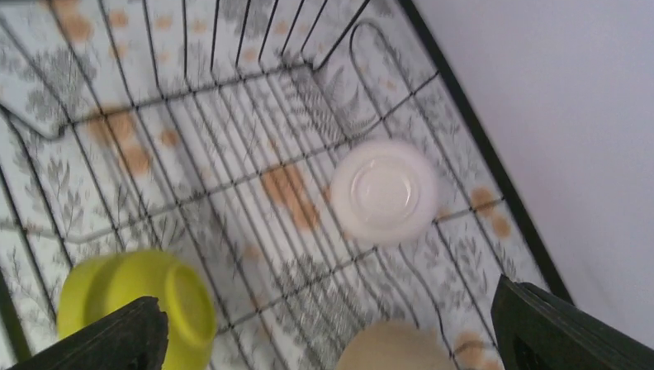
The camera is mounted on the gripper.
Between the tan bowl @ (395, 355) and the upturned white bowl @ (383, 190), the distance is 136mm.
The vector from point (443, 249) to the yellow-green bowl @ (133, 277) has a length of 333mm.
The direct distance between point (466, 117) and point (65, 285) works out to 298mm.
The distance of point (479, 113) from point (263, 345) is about 370mm.
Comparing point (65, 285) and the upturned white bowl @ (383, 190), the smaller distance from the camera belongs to point (65, 285).
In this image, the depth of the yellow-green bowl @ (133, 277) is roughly 205mm.
